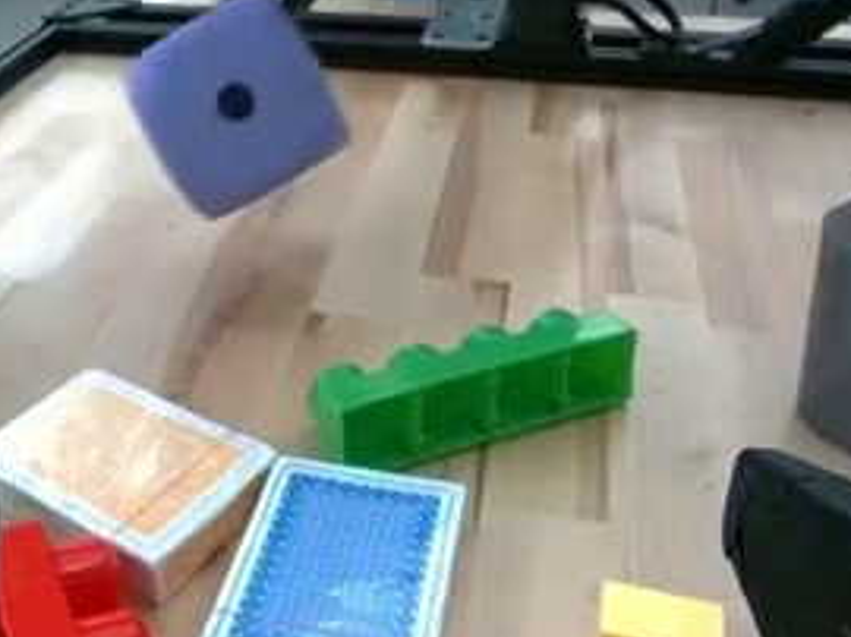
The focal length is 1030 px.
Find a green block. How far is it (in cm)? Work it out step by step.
Pixel: (515, 383)
Endpoints: (318, 430), (635, 347)
Apparent size = sqrt((635 - 318)^2 + (430 - 347)^2) = 328 px
Real size: about 12.8 cm
Depth = focal length * real size / apparent size = 1030 * 12.8 / 328 = 40.2 cm
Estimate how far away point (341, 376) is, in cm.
37.2
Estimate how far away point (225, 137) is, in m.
0.426
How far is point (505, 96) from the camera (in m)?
0.687
